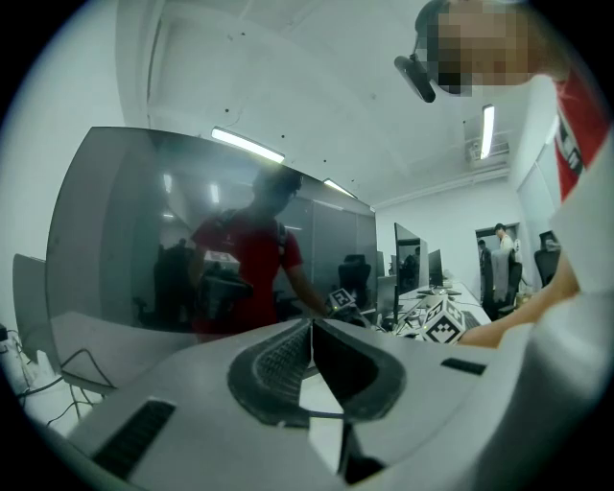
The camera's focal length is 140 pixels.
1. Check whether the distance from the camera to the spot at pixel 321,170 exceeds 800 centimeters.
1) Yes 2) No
2
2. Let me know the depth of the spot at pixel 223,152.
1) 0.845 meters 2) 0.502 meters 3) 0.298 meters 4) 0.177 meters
4
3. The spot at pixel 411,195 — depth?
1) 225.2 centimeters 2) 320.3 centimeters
2
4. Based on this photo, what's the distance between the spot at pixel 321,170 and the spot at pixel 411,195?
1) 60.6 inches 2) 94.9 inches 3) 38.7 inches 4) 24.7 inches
2
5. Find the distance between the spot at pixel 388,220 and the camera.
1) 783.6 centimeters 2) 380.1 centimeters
2
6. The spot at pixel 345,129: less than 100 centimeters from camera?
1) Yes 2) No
2
